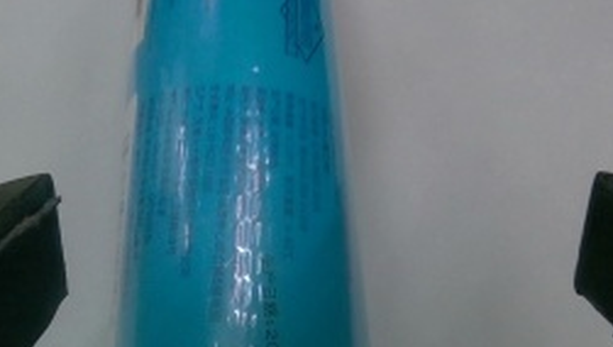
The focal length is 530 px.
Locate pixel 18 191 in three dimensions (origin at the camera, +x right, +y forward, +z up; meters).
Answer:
(-0.044, 0.079, -0.003)

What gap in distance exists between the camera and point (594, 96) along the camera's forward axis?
0.701 ft

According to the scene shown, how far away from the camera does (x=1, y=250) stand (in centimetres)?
7.0

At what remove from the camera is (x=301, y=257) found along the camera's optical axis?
0.346 feet

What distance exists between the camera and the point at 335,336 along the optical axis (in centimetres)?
10.6

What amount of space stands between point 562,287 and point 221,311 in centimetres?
12.9

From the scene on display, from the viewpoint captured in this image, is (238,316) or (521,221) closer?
(238,316)

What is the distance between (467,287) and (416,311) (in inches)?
0.77

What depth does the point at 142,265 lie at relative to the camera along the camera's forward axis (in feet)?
0.338

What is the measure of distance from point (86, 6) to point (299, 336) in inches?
5.55

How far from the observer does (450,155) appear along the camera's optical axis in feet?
0.620

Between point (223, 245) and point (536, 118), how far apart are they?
0.485 ft

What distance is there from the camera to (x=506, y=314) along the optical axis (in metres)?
0.171

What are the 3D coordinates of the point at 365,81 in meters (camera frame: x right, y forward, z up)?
(0.021, 0.193, 0.033)

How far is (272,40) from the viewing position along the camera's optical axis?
0.121 meters

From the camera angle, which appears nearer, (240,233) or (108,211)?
(240,233)

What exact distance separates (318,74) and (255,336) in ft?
0.201

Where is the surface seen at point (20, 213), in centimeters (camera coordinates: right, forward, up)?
(-4.3, 7.7, -0.6)

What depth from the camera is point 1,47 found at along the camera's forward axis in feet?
0.544

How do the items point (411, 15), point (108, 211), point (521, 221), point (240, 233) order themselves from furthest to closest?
point (411, 15), point (521, 221), point (108, 211), point (240, 233)

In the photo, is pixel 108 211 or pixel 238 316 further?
pixel 108 211

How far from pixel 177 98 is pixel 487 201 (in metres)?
0.117

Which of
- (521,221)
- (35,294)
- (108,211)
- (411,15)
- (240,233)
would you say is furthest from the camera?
(411,15)
